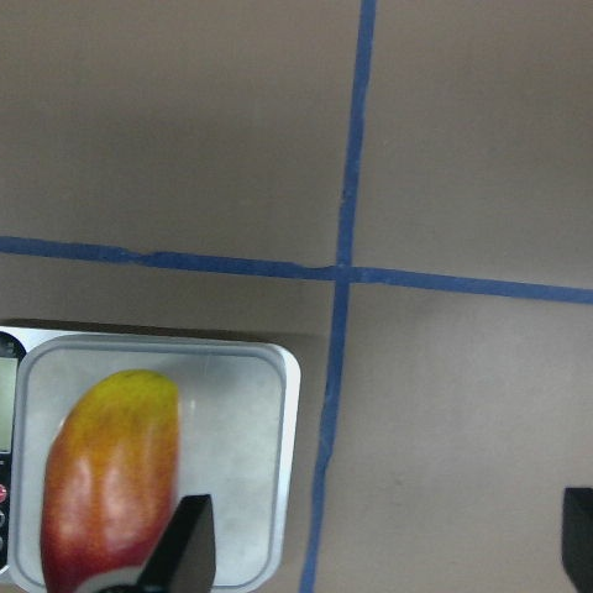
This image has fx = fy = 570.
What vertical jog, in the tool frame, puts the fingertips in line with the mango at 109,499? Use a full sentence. The TCP, moving up or down in the gripper's frame to center on the mango at 109,499, needs to go 57 mm down.
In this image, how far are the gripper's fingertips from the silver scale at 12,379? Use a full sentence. Distance from the claw tips to the silver scale at 12,379 is estimated at 260 mm.
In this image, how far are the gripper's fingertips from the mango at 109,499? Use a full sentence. Distance from the claw tips to the mango at 109,499 is estimated at 184 mm.
